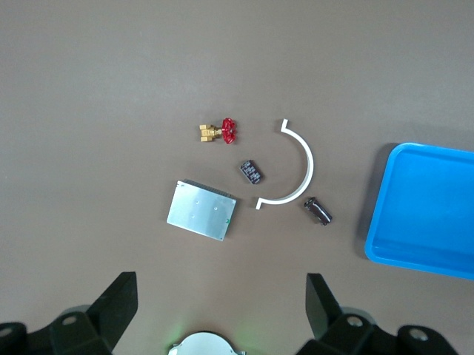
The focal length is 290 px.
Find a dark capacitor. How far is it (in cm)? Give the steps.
Pixel: (313, 206)
Opposite edges: (308, 200), (329, 222)
Apparent size = √((329 − 308)² + (222 − 200)²) = 30 px
Real size ≈ 6.4 cm
Depth = focal length × real size / apparent size = 290 × 6.4 / 30 = 61.9 cm
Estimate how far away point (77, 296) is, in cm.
71.8
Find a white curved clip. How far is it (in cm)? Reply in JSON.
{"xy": [309, 169], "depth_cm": 59.7}
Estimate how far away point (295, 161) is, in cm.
61.7
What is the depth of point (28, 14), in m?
0.59
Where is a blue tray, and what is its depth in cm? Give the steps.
Pixel: (422, 225)
Opposite edges: (418, 269), (439, 147)
Apparent size = √((439 − 418)² + (269 − 147)²) = 124 px
Real size ≈ 26.2 cm
Depth = focal length × real size / apparent size = 290 × 26.2 / 124 = 61.3 cm
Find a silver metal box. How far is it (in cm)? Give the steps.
Pixel: (201, 210)
Opposite edges: (173, 199), (230, 219)
Apparent size = √((230 − 173)² + (219 − 199)²) = 60 px
Real size ≈ 12.9 cm
Depth = focal length × real size / apparent size = 290 × 12.9 / 60 = 62.4 cm
